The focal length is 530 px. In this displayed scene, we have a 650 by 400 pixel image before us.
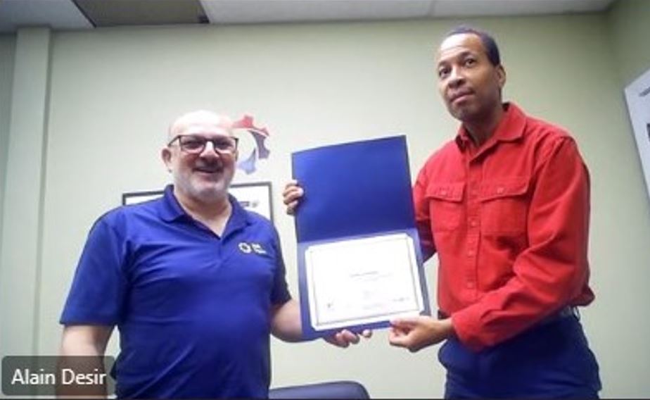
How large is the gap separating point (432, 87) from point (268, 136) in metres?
0.78

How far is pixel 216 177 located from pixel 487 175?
599 millimetres

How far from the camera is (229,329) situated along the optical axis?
1064 millimetres

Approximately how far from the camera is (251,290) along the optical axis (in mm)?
1118

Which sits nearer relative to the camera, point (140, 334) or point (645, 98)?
point (140, 334)

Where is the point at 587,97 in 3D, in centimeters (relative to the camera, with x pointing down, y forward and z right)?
(-47, 241, 120)

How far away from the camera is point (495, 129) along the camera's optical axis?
113cm

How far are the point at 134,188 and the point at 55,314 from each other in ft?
1.99

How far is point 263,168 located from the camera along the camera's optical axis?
228 cm

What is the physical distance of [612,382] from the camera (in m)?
2.15

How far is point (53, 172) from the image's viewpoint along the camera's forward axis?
229 cm

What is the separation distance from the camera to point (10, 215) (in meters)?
2.22

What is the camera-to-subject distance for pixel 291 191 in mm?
1146

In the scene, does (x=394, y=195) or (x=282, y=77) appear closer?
(x=394, y=195)

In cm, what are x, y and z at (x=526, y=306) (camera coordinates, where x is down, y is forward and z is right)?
(19, 92, 35)

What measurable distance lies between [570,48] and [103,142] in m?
2.17

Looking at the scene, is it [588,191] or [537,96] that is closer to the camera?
[588,191]

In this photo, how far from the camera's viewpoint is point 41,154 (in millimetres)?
2273

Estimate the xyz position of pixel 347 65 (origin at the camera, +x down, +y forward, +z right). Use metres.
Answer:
(-0.62, 2.41, 0.10)

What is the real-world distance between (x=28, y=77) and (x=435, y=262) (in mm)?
1938

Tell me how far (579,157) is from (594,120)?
1.57m
